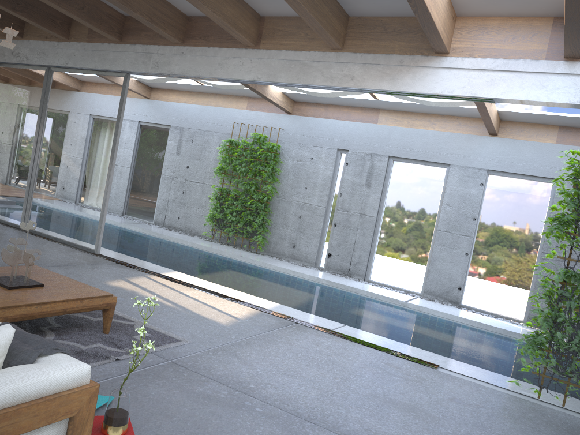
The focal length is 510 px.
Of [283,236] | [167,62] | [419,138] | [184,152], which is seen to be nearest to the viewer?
[167,62]

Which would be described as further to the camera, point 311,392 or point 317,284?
point 317,284

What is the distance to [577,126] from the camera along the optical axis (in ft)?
27.5

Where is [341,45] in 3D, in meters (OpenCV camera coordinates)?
(0.58, -1.90, 5.67)

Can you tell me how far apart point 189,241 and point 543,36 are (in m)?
7.93

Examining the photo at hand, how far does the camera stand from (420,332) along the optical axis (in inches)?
273

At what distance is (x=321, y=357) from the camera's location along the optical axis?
483cm

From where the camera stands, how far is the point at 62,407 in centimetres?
226

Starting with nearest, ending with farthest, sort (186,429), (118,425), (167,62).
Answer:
(118,425), (186,429), (167,62)

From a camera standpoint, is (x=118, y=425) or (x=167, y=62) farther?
(x=167, y=62)

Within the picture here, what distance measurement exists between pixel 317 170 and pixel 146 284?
5147mm

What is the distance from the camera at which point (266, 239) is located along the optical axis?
35.8 feet

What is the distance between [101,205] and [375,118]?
17.9 ft

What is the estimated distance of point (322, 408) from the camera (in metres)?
3.68

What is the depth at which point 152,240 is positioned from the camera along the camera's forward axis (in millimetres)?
10508

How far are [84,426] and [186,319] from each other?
2804mm

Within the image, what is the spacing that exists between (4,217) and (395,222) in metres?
7.00

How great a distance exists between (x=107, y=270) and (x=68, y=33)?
3899mm

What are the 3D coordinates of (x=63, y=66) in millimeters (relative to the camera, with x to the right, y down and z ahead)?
(-3572, -2383, 8070)

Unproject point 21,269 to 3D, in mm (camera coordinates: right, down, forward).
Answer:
(-2390, 464, 4545)

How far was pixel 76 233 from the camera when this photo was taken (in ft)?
26.0

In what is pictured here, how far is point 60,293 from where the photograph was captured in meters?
4.03
